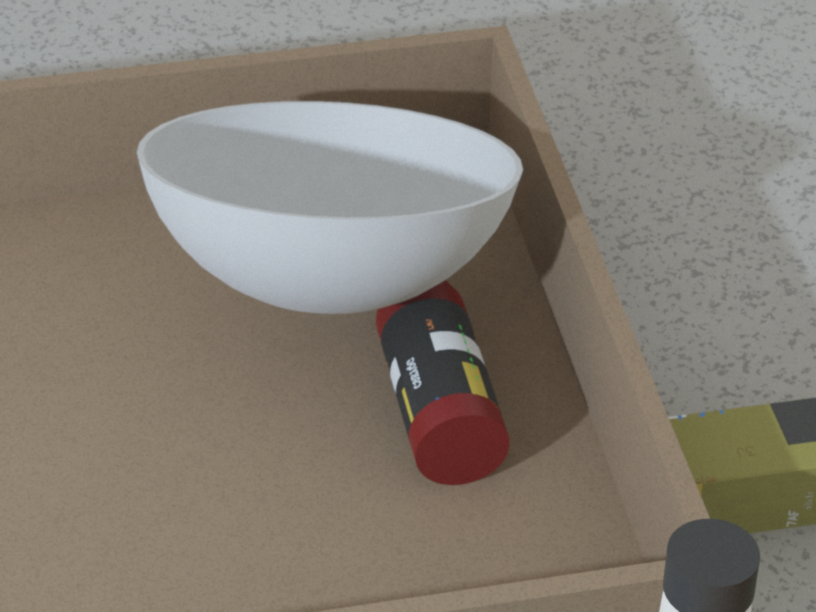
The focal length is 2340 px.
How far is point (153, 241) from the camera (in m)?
1.229
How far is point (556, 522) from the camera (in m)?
1.079
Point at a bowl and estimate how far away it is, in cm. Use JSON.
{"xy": [327, 181], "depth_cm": 118.9}
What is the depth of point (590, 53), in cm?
136.6
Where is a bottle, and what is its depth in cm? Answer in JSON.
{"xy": [442, 386], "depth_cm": 108.2}
